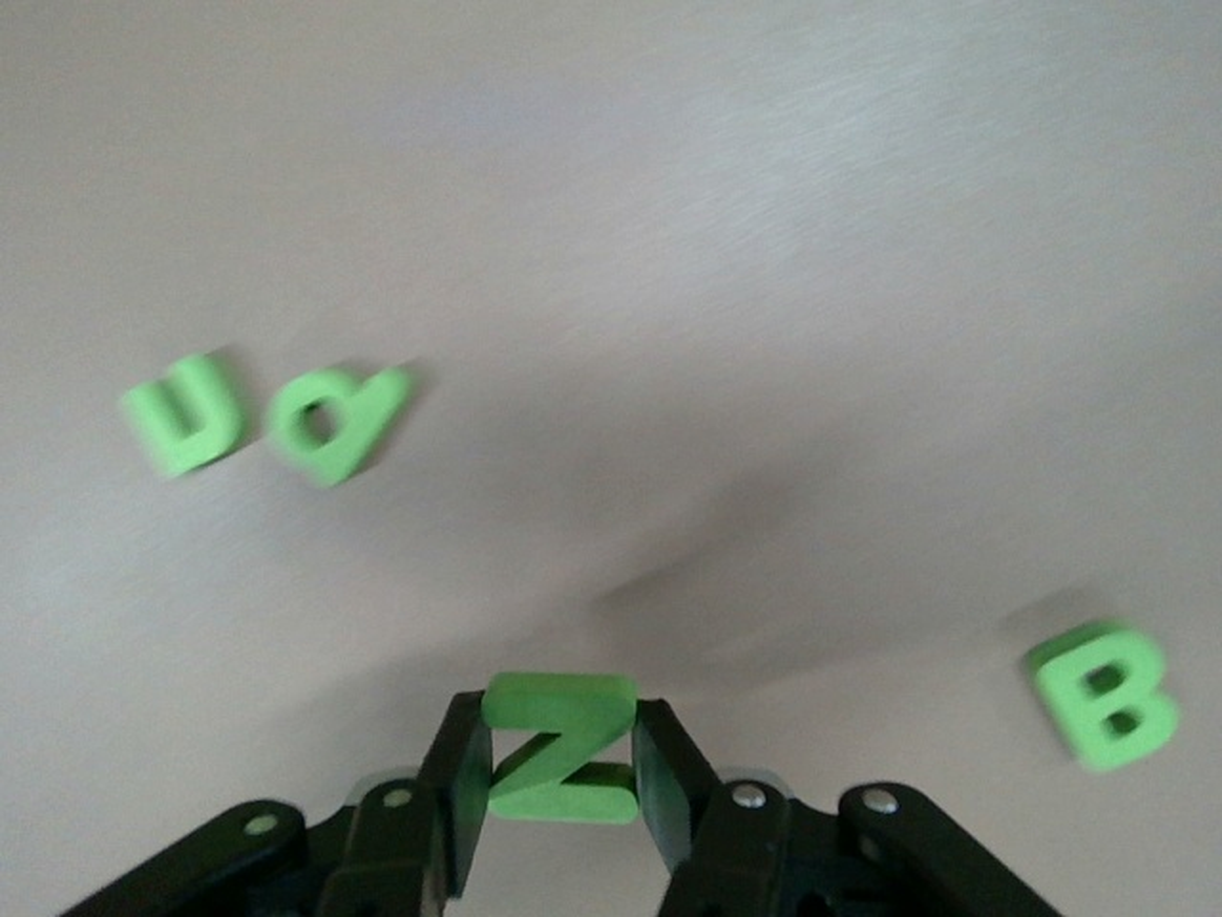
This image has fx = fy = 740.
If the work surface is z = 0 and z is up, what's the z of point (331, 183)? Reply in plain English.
Its height is 0.0 cm.
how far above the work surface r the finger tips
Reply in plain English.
The tips are 2.5 cm up.
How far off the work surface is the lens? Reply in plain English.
The camera is at 17.1 cm.
